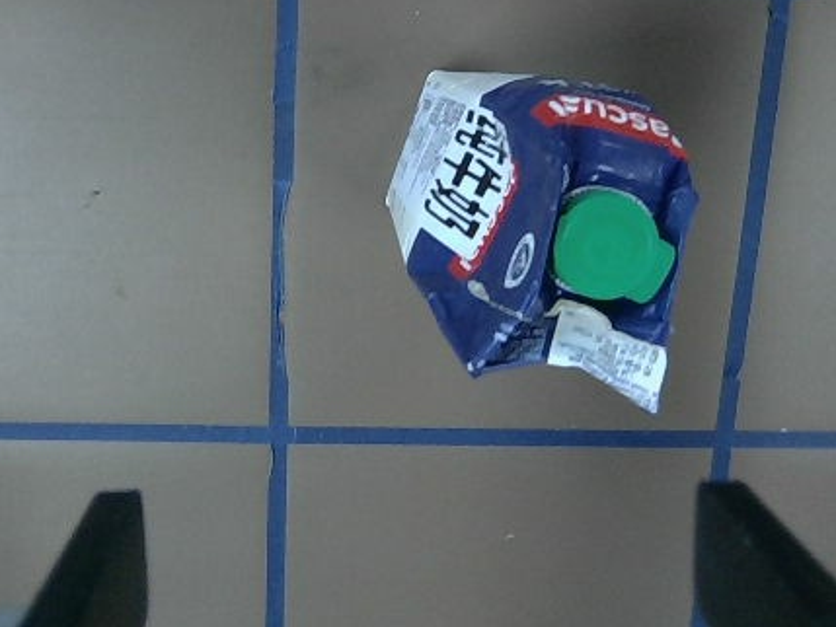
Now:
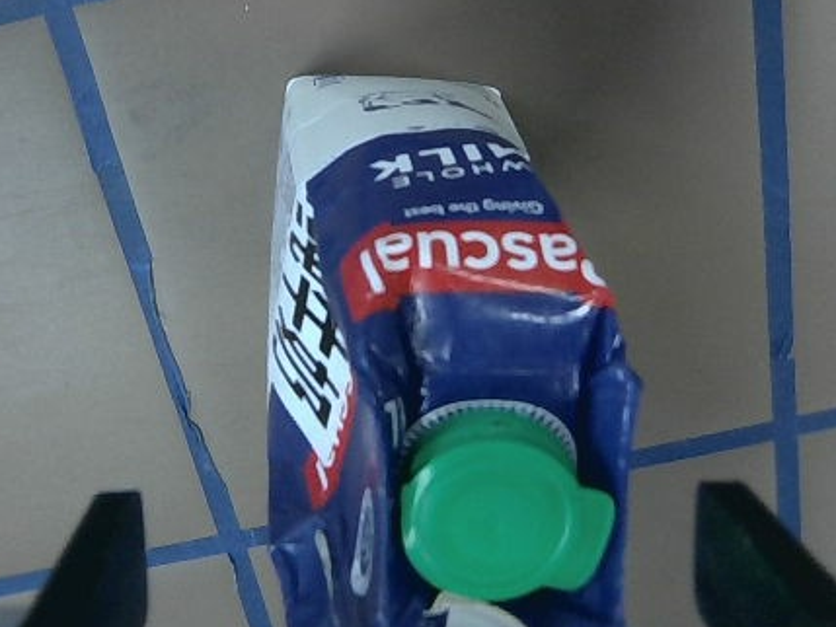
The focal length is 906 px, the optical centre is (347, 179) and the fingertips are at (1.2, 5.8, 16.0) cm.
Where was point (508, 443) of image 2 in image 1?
[626, 202]
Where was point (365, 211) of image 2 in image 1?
[544, 91]
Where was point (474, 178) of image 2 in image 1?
[608, 91]
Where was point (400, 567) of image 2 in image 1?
[548, 266]
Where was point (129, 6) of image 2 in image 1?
out of view
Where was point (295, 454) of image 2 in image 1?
[440, 262]
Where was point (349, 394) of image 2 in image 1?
[507, 201]
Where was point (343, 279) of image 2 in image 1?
[535, 114]
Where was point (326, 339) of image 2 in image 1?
[482, 186]
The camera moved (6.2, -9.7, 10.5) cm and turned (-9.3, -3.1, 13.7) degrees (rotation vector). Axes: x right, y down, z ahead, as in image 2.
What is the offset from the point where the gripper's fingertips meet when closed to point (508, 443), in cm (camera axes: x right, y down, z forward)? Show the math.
In image 1: (626, 202)
Lens distortion: small
Without the rotation = (626, 202) rotated by (9.3, 3.1, -13.7) degrees = (665, -21)
Shift in y = -21 - 443 = -464 px
Pixels from centre = -21 - 179 = -200 px
Depth = (focal length · move down - pixels from centre · move ahead) / shift = (906 · (-9.7) - (-200) · 10.5) / (-464) = (-8788.2 - (-2100)) / (-464) = -6688.2 / (-464) = 14.4 cm
Right of the camera = (x - centre x) · depth / focal length = (508 - 347) · 14.4 / 906 = 2.6 cm
Down from the camera = (y - centre y) · depth / focal length = (443 - 179) · 14.4 / 906 = 4.2 cm
Offset = (right, down, depth) - fingertips = (2.6, 4.2, 14.4) - (1.2, 5.8, 16.0) = (1.4, -1.6, -1.6) cm
Is that point where the fingertips would close? maybe
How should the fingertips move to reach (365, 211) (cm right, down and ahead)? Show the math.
In image 1: (544, 91)
Lens distortion: small
Without the rotation = (544, 91) rotated by (9.3, 3.1, -13.7) degrees = (557, -115)
Shift in y = -115 - 211 = -326 px
Pixels from centre = -115 - 179 = -294 px
Depth = (focal length · move down - pixels from centre · move ahead) / shift = (906 · (-9.7) - (-294) · 10.5) / (-326) = (-8788.2 - (-3087)) / (-326) = -5701.2 / (-326) = 17.5 cm
Right of the camera = (x - centre x) · depth / focal length = (365 - 347) · 17.5 / 906 = 0.3 cm
Down from the camera = (y - centre y) · depth / focal length = (211 - 179) · 17.5 / 906 = 0.6 cm
Offset = (right, down, depth) - fingertips = (0.3, 0.6, 17.5) - (1.2, 5.8, 16.0) = (-0.9, -5.2, 1.5) cm
Is that point where the fingertips would close? no
